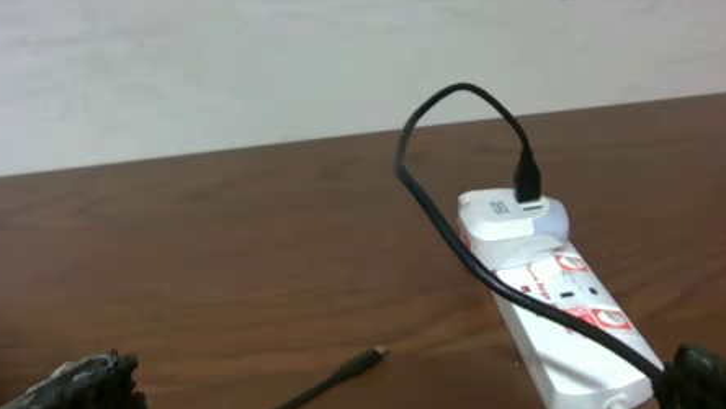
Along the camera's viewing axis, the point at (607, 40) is 57.5 cm out.
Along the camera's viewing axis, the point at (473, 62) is 57.6 cm out.
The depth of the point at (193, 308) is 37.9 cm.
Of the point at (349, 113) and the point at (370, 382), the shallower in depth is the point at (370, 382).
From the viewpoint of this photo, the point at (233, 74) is 56.4 cm away.
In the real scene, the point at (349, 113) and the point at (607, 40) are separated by 29.8 cm, point to point.
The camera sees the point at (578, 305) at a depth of 29.9 cm.
